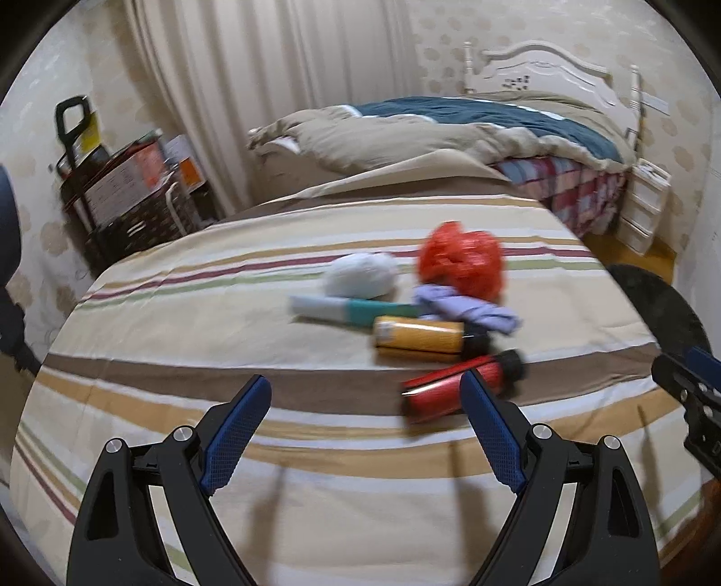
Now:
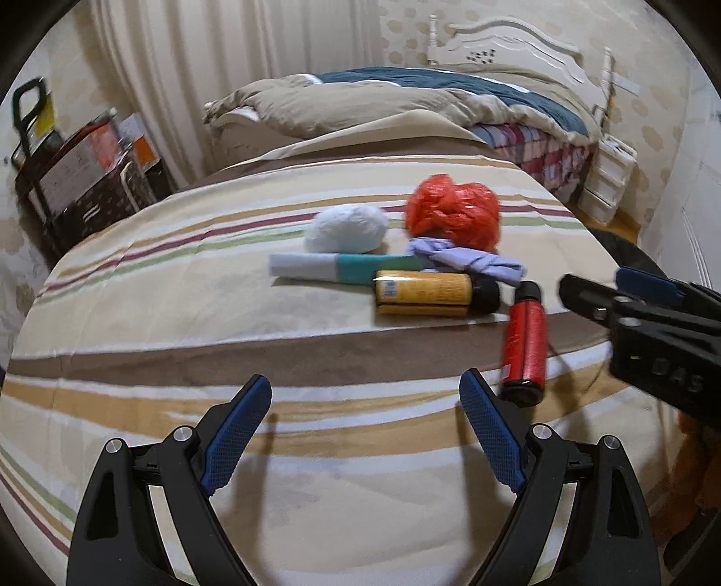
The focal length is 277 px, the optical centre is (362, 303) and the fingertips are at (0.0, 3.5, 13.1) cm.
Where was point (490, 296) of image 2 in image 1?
[480, 345]
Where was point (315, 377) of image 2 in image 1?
[315, 404]
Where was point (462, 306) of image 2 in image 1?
[451, 354]
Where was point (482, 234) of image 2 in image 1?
[484, 282]
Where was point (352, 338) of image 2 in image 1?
[351, 374]
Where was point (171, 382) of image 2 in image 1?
[198, 395]
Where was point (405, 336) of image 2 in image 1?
[398, 377]
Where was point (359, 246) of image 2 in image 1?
[368, 292]
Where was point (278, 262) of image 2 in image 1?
[296, 302]
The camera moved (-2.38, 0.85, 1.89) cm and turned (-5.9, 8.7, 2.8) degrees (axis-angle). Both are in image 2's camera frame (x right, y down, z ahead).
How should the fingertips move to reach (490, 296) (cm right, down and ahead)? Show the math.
Match in image 1: (480, 345)
Lens distortion: small
Corrected for the turn = (480, 345) rotated by (5.9, -8.7, -2.8) degrees = (433, 310)
Parallax in x = 433 - 490 = -57 px
Pixels from centre = 433 - 362 = 71 px
Depth = (focal length × move right - pixels from centre × move ahead) / parallax = (277 × (-2.38) - 71 × 1.89) / (-57) = (-659.26 - 134.19) / (-57) = -793.45 / (-57) = 13.9 cm
Right of the camera ≈ 7.0 cm
Down from the camera ≈ -0.3 cm
Offset = (right, down, depth) - fingertips = (7.0, -0.3, 13.9) - (0.0, 3.5, 13.1) = (7.0, -3.8, 0.8) cm
Between the fingers? no
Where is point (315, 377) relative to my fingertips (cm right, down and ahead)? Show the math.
Match in image 1: (315, 404)
Lens distortion: small
Corrected for the turn = (315, 404) rotated by (5.9, -8.7, -2.8) degrees = (277, 379)
Parallax in x = 277 - 315 = -38 px
Pixels from centre = 277 - 362 = -85 px
Depth = (focal length × move right - pixels from centre × move ahead) / parallax = (277 × (-2.38) - (-85) × 1.89) / (-38) = (-659.26 - (-160.65)) / (-38) = -498.61 / (-38) = 13.1 cm
Right of the camera = (x - centre x) × depth / focal length = (315 - 362) × 13.1 / 277 = -2.2 cm
Down from the camera = (y - centre y) × depth / focal length = (377 - 303) × 13.1 / 277 = 3.5 cm
Offset = (right, down, depth) - fingertips = (-2.2, 3.5, 13.1) - (0.0, 3.5, 13.1) = (-2.2, 0.0, 0.0) cm
Between the fingers? maybe
